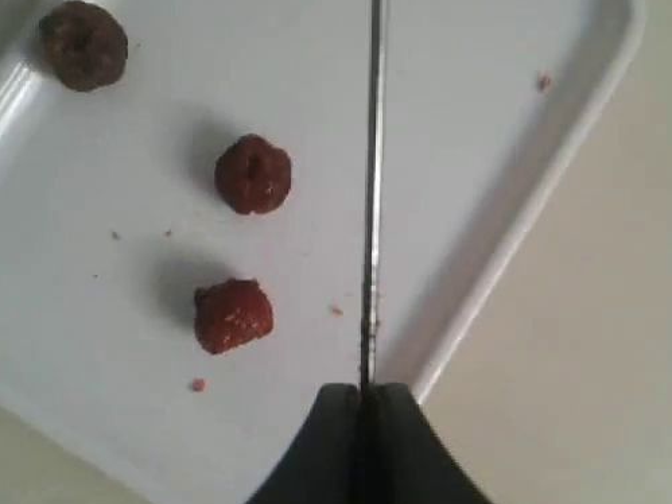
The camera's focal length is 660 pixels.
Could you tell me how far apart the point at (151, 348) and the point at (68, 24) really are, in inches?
about 4.6 inches

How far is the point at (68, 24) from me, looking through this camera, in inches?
about 9.1 inches

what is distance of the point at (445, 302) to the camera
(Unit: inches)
about 9.8 inches

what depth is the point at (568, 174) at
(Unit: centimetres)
about 25.2 centimetres

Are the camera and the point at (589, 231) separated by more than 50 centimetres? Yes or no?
no

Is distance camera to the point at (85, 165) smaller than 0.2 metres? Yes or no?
no

